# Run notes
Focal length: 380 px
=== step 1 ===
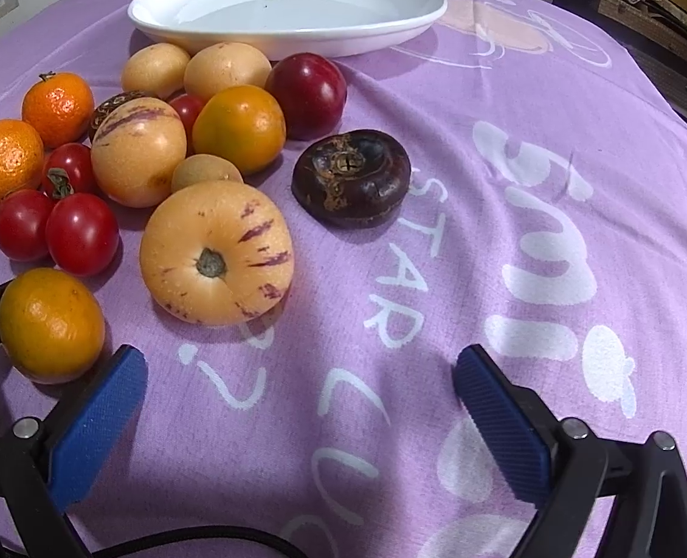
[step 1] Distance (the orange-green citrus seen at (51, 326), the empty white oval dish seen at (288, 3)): 32 cm
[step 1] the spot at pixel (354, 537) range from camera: 8 cm
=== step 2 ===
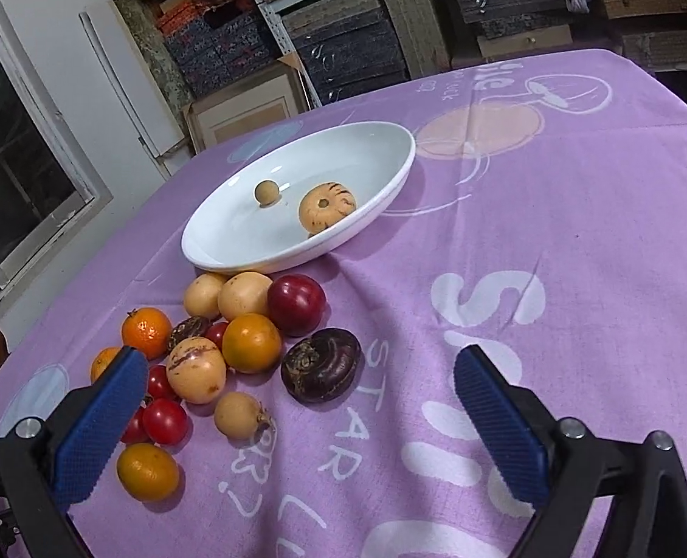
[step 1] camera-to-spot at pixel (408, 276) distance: 14 cm
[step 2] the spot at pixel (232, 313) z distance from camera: 26 cm
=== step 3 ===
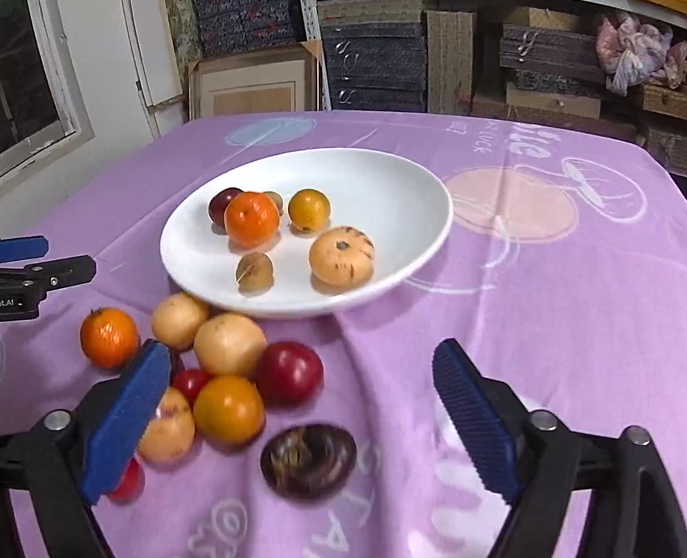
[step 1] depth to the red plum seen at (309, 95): 15 cm
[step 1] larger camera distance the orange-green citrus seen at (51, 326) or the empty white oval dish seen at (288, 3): the empty white oval dish
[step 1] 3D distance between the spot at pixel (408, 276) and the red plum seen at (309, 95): 9 cm
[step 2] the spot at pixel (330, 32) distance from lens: 120 cm
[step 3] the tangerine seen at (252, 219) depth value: 31 cm
